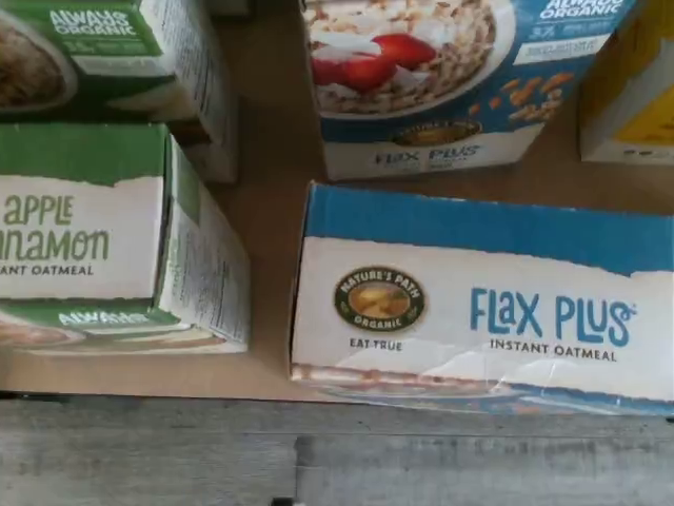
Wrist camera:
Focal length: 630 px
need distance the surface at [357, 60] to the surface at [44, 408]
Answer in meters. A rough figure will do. They're about 0.37 meters apart.
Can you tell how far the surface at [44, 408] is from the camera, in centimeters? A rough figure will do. The surface at [44, 408] sits about 48 centimeters away.
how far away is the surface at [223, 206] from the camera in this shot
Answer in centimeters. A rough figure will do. Around 42 centimeters.
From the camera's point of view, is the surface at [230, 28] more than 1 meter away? no
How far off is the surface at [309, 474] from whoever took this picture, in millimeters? I'd estimate 464 millimeters.
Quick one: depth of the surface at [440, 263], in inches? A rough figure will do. The camera is 8 inches from the surface at [440, 263].
